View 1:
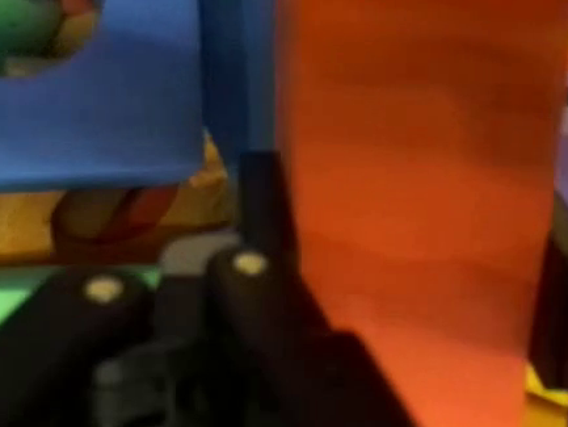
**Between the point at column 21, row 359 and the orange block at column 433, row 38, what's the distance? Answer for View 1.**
A straight line from the point at column 21, row 359 to the orange block at column 433, row 38 would be 6.8 centimetres long.

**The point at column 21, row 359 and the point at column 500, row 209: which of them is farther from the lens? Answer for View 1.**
Out of the point at column 21, row 359 and the point at column 500, row 209, the one further from the camera is the point at column 500, row 209.

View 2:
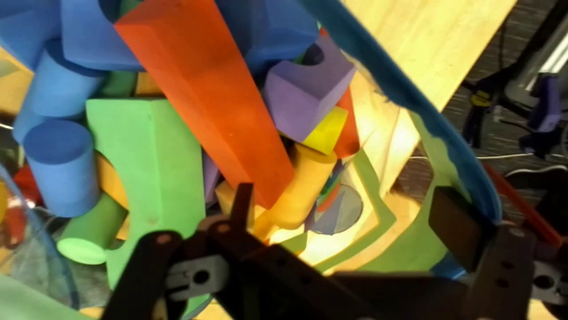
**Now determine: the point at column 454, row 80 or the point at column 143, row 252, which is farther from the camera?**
As for the point at column 454, row 80 and the point at column 143, row 252, the farther away is the point at column 454, row 80.

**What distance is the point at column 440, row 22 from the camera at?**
The range from the camera to the point at column 440, row 22 is 37.5 centimetres.

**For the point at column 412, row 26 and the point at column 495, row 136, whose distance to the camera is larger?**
Comparing the point at column 412, row 26 with the point at column 495, row 136, the object at greater depth is the point at column 495, row 136.

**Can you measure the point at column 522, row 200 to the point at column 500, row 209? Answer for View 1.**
The distance separating the point at column 522, row 200 and the point at column 500, row 209 is roughly 0.3 centimetres.

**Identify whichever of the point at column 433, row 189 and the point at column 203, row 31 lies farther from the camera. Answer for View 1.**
Comparing the point at column 433, row 189 with the point at column 203, row 31, the object at greater depth is the point at column 203, row 31.

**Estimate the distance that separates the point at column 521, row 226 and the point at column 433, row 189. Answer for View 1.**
The direct distance between the point at column 521, row 226 and the point at column 433, row 189 works out to 1.4 centimetres.

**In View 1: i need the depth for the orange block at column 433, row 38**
Seen from the camera, the orange block at column 433, row 38 lies at a depth of 13.0 centimetres.

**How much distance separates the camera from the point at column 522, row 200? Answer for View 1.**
Seen from the camera, the point at column 522, row 200 lies at a depth of 14.0 centimetres.

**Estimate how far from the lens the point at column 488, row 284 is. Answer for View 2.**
From the lens, the point at column 488, row 284 is about 8.2 centimetres away.

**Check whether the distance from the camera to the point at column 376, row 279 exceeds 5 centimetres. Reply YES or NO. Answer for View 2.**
YES

